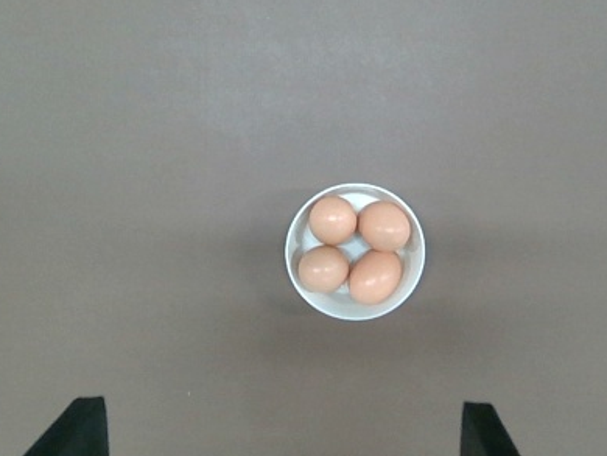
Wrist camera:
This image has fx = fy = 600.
Measured against the claw, the bowl @ column 354, row 252 lies right.
The bowl @ column 354, row 252 lies ahead of the gripper tips, along the gripper axis, by 374 mm.
